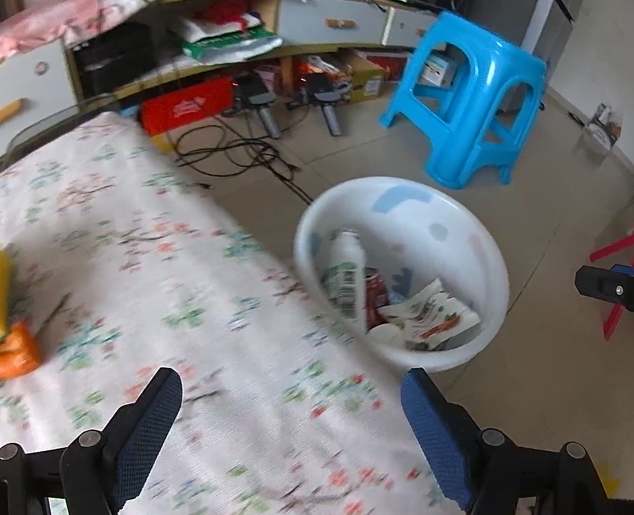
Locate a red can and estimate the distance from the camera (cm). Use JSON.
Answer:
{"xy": [377, 300], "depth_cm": 33.9}

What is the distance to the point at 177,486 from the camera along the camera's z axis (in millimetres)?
127

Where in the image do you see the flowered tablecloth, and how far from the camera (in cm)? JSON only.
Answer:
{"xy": [199, 274], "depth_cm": 20.7}

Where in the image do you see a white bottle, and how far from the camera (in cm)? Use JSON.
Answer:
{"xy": [348, 268], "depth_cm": 27.7}

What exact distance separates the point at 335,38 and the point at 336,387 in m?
1.112

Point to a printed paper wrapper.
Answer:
(429,318)

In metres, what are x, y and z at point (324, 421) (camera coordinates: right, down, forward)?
(0.005, 0.092, 0.164)

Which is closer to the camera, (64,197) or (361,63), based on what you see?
(64,197)

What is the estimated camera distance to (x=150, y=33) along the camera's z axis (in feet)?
1.855

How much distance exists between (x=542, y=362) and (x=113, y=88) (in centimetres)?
119.4

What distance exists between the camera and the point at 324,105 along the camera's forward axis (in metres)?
0.908

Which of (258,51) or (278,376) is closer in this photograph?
(278,376)

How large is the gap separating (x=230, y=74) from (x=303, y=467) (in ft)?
3.245

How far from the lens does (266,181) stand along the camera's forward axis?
70.5 centimetres

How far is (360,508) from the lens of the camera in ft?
0.441

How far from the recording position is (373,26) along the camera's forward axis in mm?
953

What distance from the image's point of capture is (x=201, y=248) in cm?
22.0

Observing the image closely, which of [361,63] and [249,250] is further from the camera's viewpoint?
[361,63]

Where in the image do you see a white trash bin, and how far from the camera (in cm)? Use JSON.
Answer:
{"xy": [408, 206], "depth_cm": 30.9}

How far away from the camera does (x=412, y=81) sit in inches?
34.36

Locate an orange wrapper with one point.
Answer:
[11,352]

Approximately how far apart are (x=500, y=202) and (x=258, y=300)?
979 millimetres

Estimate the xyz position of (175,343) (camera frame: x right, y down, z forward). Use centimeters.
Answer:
(-8.6, 5.1, 17.6)
